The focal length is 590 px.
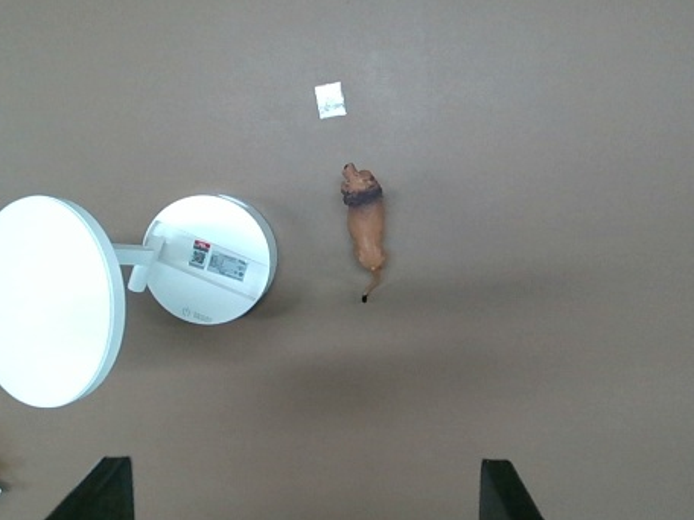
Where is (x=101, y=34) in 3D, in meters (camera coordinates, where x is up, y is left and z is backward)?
(0.208, 0.226, -0.534)

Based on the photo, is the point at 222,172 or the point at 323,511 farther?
the point at 323,511

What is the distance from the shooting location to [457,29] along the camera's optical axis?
0.520 metres

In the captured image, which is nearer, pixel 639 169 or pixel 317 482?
pixel 639 169

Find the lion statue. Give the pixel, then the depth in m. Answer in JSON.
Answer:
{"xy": [367, 225], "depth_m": 0.500}

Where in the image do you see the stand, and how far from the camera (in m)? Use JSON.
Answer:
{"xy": [212, 260], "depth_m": 0.531}

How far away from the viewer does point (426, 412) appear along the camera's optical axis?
57.2 cm

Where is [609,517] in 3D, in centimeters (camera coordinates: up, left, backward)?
(-25.3, -25.7, -57.8)

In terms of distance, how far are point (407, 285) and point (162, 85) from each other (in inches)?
11.51

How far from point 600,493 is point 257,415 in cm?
34.2

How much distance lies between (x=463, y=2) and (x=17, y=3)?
1.335 ft

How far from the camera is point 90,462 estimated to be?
23.50 inches

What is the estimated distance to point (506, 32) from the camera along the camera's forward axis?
518 millimetres

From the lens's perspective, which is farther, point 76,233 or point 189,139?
point 189,139

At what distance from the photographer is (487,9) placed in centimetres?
51.6

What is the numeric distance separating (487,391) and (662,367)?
165 millimetres

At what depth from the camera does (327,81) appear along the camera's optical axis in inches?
20.92

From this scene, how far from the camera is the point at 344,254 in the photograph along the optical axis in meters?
0.554

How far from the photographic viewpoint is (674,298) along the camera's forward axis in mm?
545
